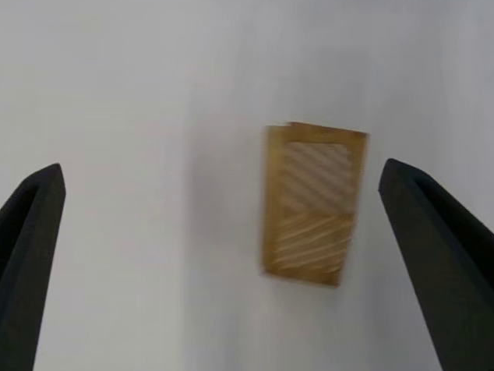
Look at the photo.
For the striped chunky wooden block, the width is 1.4 inches.
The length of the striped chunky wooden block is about 2.5 inches.
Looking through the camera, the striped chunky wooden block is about 7.7 inches away.
